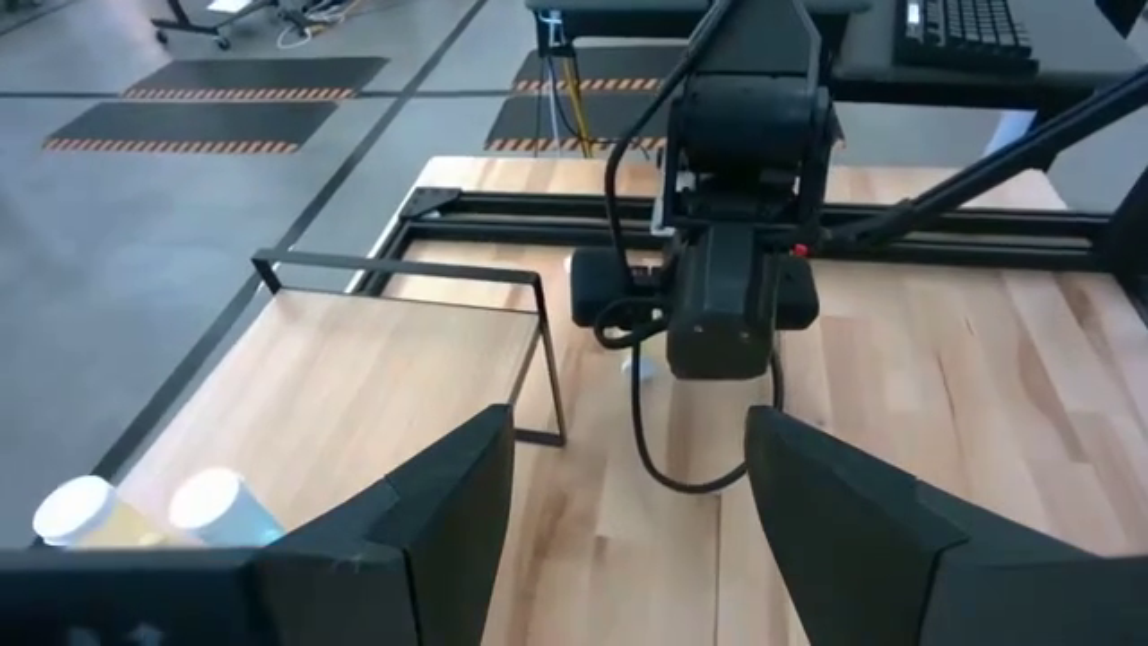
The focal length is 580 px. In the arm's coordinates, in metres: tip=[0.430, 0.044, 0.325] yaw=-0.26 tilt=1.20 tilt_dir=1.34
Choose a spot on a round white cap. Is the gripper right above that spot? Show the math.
Round white cap: at (78, 505)
Where the gripper would land: below the picture
Offset right in the picture ≈ -0.221 m
Offset up in the picture ≈ 0.058 m
Picture right, in the arm's axes = (cos(yaw), sin(yaw)) = (cos(-0.26), sin(-0.26)) = (0.966, -0.257)
Picture up, in the arm's axes = (-sin(yaw), cos(yaw)) = (0.257, 0.966)
Move = offset right × picture right + offset up × picture up = -0.221 × (0.966, -0.257) + 0.058 × (0.257, 0.966) = (-0.199, 0.113) m
Goal = tip + move = (0.430, 0.044) + (-0.199, 0.113) = (0.231, 0.157) m
Distance to move = √((-0.199)² + 0.113²) = 0.229 m
Lined up (within 0.02 m)? 0.229 ≥ 0.02, so no
